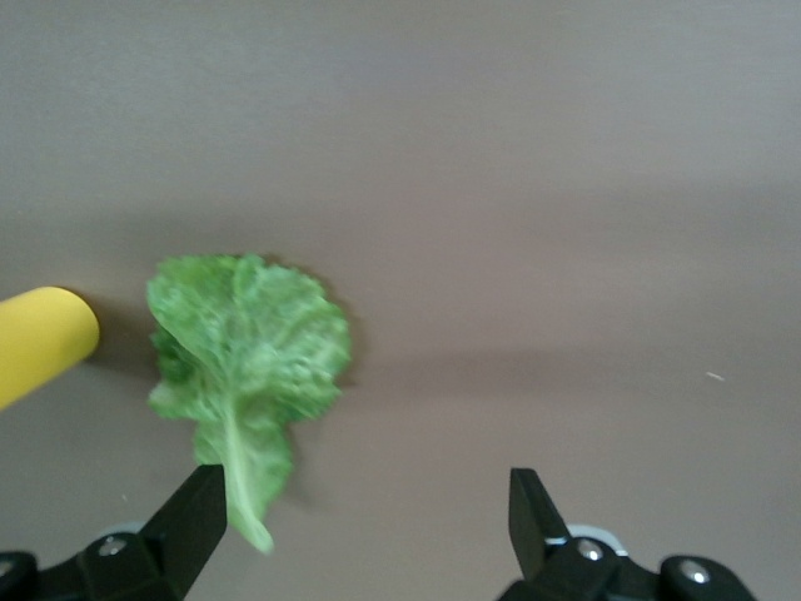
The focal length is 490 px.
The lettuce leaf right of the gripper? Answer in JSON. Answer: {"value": false}
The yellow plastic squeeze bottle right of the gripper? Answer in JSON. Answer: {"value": false}
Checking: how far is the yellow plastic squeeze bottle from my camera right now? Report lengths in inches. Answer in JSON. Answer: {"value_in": 10.0}
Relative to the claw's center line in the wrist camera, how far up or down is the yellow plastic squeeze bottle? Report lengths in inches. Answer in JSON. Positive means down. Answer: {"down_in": -1.4}
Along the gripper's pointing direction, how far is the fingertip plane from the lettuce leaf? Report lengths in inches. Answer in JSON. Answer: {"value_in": 4.2}
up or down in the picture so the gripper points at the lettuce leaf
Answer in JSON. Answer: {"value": "up"}
